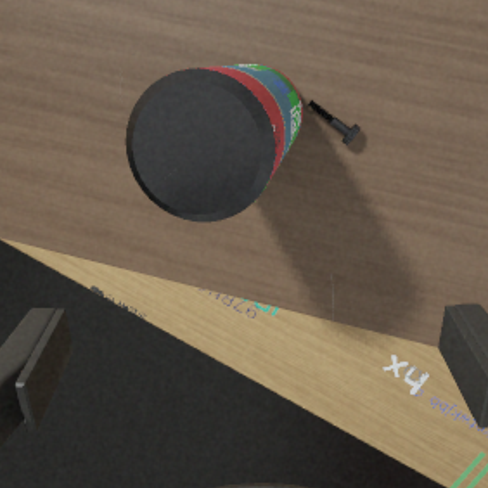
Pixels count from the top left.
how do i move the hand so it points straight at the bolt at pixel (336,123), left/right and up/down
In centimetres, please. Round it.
Right by 5 cm, up by 1 cm.
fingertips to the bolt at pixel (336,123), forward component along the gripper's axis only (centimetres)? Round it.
~17 cm.
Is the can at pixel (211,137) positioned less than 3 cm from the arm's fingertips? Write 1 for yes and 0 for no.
0
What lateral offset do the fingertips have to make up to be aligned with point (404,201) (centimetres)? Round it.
Right by 9 cm.
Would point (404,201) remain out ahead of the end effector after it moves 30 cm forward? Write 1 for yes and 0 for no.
0
